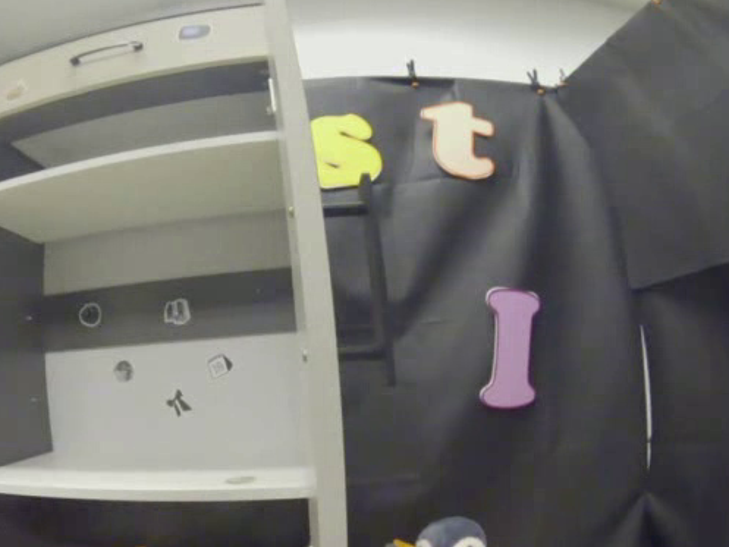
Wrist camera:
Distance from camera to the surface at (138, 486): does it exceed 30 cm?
Yes.
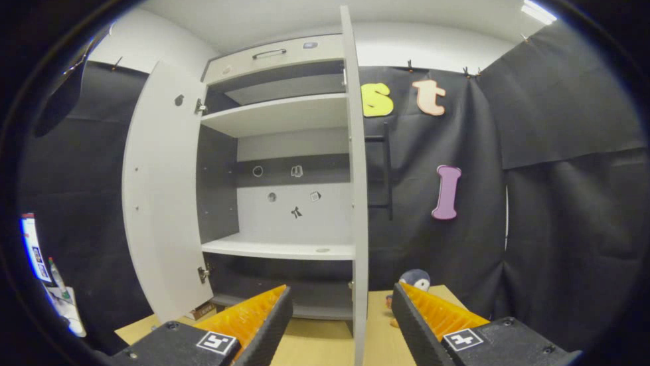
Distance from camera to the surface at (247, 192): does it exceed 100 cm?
No.
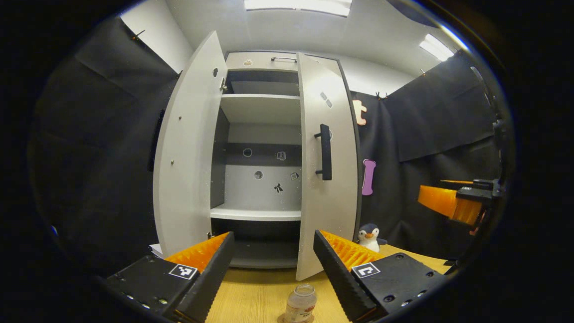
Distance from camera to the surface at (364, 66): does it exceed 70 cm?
Yes.
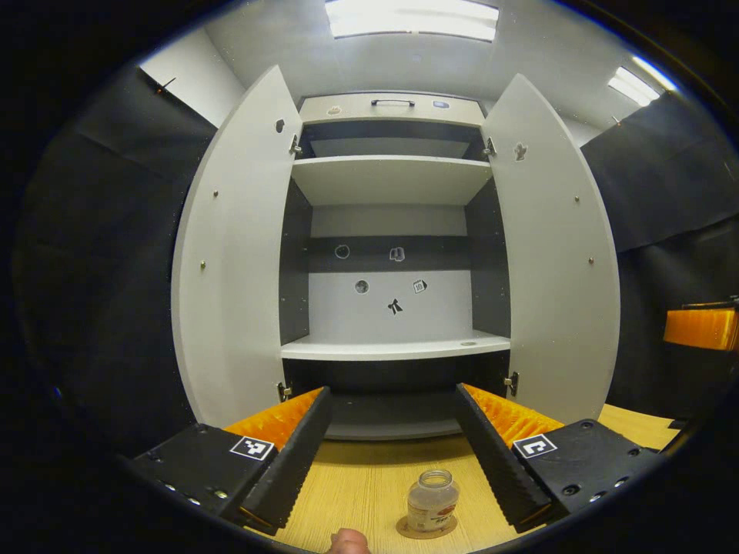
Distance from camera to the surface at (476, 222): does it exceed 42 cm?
Yes.
